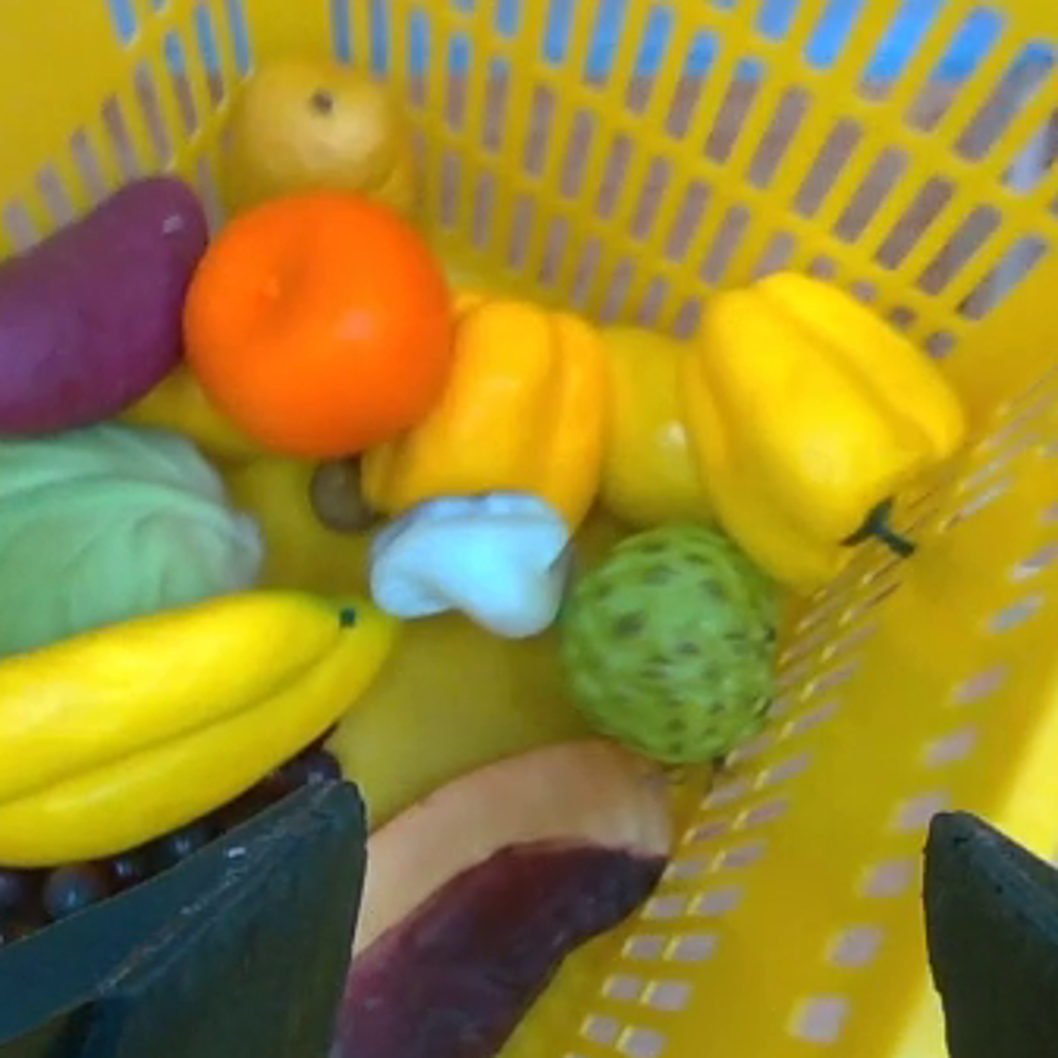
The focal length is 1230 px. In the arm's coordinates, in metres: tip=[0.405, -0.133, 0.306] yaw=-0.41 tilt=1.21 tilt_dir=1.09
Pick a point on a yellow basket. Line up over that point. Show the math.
Yellow basket: at (1047, 127)
Spot straight below the gripper: (497, 985)
Gap right in the picture ~ 0.117 m
Gap up in the picture ~ 0.203 m
Picture right, in the arm's axes = (cos(yaw), sin(yaw)) = (cos(-0.41), sin(-0.41)) = (0.917, -0.399)
Picture up, in the arm's axes = (-sin(yaw), cos(yaw)) = (0.399, 0.917)
Move = gap right * picture right + gap up * picture up = 0.117 * (0.917, -0.399) + 0.203 * (0.399, 0.917) = (0.188, 0.139) m
Target = tip + move = (0.405, -0.133) + (0.188, 0.139) = (0.593, 0.006) m
Length of the move = sqrt(0.188**2 + 0.139**2) = 0.234 m
Lined up already (within 0.02 m)? 0.234 >= 0.02, so no
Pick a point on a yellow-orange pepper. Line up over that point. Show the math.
Yellow-orange pepper: at (516, 422)
Spot straight below the gripper: (497, 985)
Gap right in the picture ~ -0.008 m
Gap up in the picture ~ 0.159 m
Picture right, in the arm's axes = (cos(yaw), sin(yaw)) = (cos(-0.41), sin(-0.41)) = (0.917, -0.399)
Picture up, in the arm's axes = (-sin(yaw), cos(yaw)) = (0.399, 0.917)
Move = gap right * picture right + gap up * picture up = -0.008 * (0.917, -0.399) + 0.159 * (0.399, 0.917) = (0.056, 0.149) m
Target = tip + move = (0.405, -0.133) + (0.056, 0.149) = (0.461, 0.016) m
Length of the move = sqrt(0.056**2 + 0.149**2) = 0.159 m
Lined up already (within 0.02 m)? 0.159 >= 0.02, so no
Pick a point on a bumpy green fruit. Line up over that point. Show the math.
Bumpy green fruit: at (670, 629)
Spot straight below the gripper: (497, 985)
Gap right in the picture ~ 0.044 m
Gap up in the picture ~ 0.103 m
Picture right, in the arm's axes = (cos(yaw), sin(yaw)) = (cos(-0.41), sin(-0.41)) = (0.917, -0.399)
Picture up, in the arm's axes = (-sin(yaw), cos(yaw)) = (0.399, 0.917)
Move = gap right * picture right + gap up * picture up = 0.044 * (0.917, -0.399) + 0.103 * (0.399, 0.917) = (0.081, 0.077) m
Target = tip + move = (0.405, -0.133) + (0.081, 0.077) = (0.486, -0.056) m
Length of the move = sqrt(0.081**2 + 0.077**2) = 0.112 m
Lined up already (within 0.02 m)? 0.112 >= 0.02, so no
